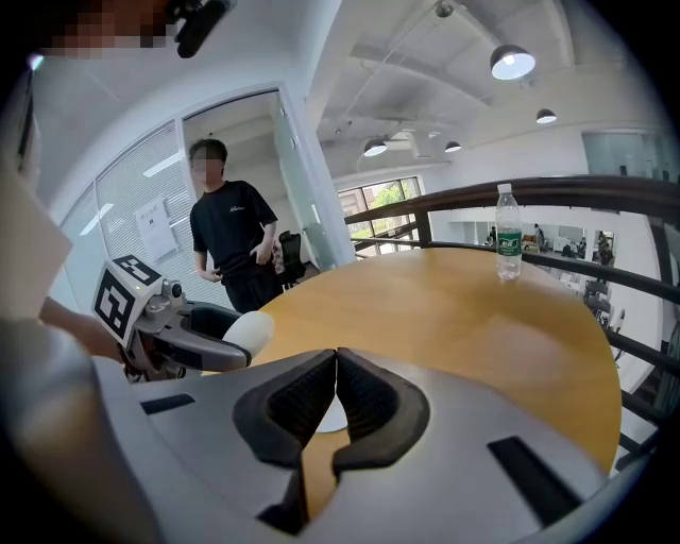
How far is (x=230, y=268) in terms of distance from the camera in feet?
2.732

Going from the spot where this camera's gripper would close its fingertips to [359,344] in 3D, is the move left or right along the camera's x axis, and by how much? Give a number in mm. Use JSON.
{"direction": "right", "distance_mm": 48}

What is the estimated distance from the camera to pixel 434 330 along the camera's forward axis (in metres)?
0.267

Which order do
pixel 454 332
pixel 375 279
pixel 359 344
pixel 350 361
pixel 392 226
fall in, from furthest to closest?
pixel 392 226 > pixel 375 279 > pixel 359 344 > pixel 454 332 > pixel 350 361

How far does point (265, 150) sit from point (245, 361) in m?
4.148

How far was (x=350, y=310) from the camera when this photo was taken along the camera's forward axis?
43.4 centimetres

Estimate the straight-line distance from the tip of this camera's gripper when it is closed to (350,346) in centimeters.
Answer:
22.9

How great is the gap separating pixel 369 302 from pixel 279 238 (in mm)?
2405

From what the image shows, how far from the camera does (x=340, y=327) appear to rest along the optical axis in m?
0.376

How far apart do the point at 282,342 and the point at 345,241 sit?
108.2cm

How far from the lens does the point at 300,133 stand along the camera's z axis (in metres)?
1.070

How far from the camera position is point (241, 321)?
167mm

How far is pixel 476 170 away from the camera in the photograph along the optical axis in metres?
3.907

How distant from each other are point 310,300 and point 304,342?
227 millimetres

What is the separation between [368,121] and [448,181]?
13.333 ft

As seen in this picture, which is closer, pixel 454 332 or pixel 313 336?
pixel 454 332

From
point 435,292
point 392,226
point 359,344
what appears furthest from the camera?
point 392,226

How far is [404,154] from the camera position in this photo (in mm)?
4406

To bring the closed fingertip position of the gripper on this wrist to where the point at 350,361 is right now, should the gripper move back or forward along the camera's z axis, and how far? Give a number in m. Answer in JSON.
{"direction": "back", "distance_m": 0.023}

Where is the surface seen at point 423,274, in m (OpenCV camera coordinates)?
(0.271, 0.020, 0.481)

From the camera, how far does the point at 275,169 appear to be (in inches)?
127.87

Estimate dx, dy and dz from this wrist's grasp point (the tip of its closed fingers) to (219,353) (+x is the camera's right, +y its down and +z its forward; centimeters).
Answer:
(-10.5, 2.7, 1.3)

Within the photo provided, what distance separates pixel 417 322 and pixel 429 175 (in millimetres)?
7097

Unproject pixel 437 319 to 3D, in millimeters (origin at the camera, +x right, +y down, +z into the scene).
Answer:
(200, 104, 290)

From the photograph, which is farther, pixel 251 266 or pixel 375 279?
pixel 251 266

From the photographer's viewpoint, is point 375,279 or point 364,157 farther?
point 364,157

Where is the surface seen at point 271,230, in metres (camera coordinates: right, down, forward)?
(-0.402, -0.229, 0.898)
